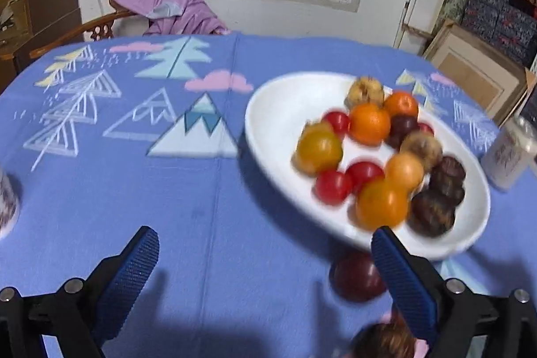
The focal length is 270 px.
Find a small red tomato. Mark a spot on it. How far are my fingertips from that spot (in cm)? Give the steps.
Where the fingertips would meet: at (263, 226), depth ≈ 13.1 cm
Small red tomato: at (333, 186), depth ≈ 19.1 cm
Forward = object depth − fingertip depth = 19.1 − 13.1 = 6.0 cm
Right of the fingertips ≈ 5.0 cm
Down from the fingertips ≈ -1.3 cm
Straight-line distance = √(forward² + right² + down²) = √(6.0² + 5.0² + (-1.3)²) = 7.9 cm
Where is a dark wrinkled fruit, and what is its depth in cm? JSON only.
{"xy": [431, 218], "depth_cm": 17.4}
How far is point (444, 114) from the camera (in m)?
0.380
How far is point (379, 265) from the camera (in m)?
0.100
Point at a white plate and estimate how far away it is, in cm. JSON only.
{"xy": [291, 100], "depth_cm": 29.2}
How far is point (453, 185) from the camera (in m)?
0.204
